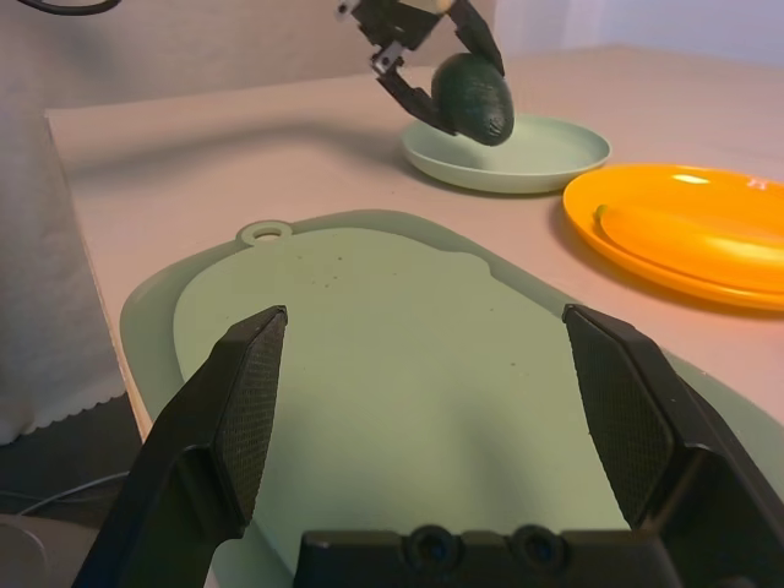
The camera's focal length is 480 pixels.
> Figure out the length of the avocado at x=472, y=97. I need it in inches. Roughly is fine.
approx. 3 inches
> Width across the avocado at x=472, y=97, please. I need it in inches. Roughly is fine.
approx. 2 inches
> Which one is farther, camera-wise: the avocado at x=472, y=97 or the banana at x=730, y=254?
the avocado
